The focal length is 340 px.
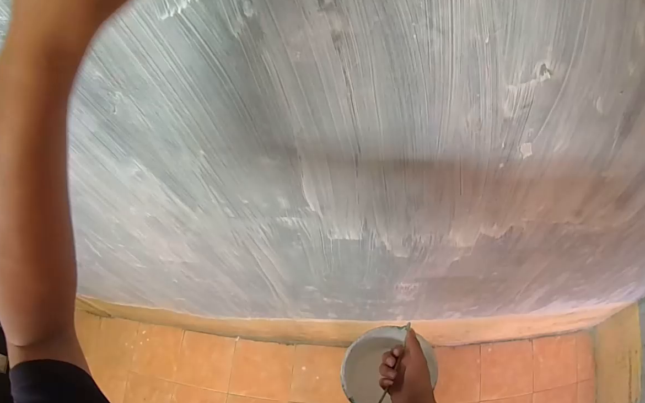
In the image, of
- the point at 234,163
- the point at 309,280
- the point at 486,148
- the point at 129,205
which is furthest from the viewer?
the point at 309,280

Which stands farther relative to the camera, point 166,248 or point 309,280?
point 309,280

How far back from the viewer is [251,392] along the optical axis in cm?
139.1

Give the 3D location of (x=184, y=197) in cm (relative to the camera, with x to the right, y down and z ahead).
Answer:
(-22.3, -0.8, 52.1)

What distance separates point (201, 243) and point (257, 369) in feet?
3.53

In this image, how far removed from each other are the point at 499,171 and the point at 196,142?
41.5cm

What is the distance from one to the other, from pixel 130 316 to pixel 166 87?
5.468ft

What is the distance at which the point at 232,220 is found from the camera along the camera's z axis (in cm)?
57.6

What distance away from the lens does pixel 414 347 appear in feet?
1.50

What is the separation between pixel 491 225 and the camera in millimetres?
554

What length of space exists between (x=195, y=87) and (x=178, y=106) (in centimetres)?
3.8

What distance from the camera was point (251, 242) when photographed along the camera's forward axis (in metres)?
0.65

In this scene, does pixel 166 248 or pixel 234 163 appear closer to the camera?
pixel 234 163

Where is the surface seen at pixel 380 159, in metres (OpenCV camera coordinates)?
(0.075, -0.053, 0.428)

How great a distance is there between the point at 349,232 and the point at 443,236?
17.6 centimetres

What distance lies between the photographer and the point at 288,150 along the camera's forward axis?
42.7cm

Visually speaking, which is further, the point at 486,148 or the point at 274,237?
the point at 274,237

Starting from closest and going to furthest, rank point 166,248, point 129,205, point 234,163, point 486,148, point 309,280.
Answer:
1. point 486,148
2. point 234,163
3. point 129,205
4. point 166,248
5. point 309,280

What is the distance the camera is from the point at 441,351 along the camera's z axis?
4.803 ft

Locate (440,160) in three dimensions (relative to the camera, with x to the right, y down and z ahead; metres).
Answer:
(0.155, -0.053, 0.423)

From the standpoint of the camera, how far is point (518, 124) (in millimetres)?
359

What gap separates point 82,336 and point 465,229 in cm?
208.5

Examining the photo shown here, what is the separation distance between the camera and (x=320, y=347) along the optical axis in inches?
59.01
